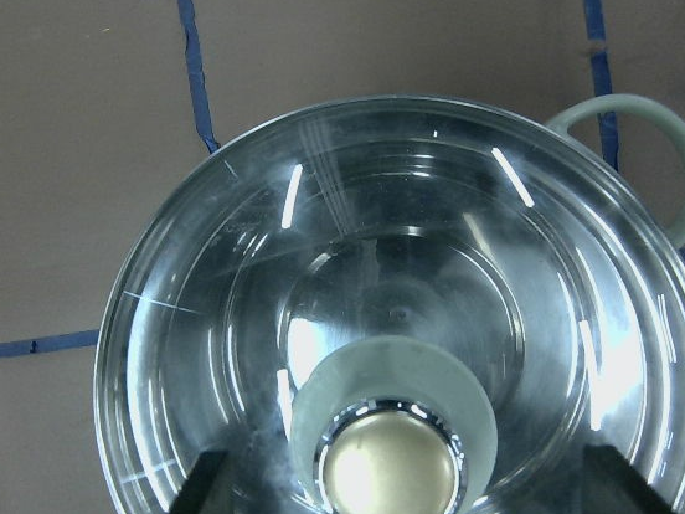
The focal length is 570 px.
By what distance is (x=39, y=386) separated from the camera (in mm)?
385

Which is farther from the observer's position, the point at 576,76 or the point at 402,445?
the point at 576,76

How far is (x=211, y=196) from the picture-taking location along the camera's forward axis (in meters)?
0.232

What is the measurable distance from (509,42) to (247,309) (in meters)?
0.216

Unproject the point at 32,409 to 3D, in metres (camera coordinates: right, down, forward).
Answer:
(-0.204, 0.100, 0.387)

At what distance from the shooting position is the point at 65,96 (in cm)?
36.7

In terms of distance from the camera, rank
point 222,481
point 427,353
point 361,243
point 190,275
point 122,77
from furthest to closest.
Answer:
point 122,77 > point 361,243 > point 190,275 > point 427,353 > point 222,481

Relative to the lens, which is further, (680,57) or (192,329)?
(680,57)

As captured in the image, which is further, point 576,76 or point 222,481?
point 576,76

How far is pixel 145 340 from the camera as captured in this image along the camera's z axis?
240mm

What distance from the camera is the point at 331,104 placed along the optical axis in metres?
0.214

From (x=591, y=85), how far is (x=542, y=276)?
133 mm

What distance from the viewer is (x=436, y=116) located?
8.48 inches

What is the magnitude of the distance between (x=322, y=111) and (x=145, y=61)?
0.196m

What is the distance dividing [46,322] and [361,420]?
29.4 centimetres

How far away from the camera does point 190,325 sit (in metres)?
0.259

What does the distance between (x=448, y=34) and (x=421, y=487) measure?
26.7 cm

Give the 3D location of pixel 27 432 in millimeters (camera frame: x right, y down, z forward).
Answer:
(-208, 116, 389)

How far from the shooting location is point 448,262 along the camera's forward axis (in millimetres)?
301

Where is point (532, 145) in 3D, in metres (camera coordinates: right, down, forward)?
(0.072, -0.042, 0.213)

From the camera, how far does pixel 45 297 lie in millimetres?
380

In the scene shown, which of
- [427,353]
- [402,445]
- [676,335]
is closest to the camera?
[402,445]

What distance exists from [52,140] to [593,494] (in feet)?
1.194
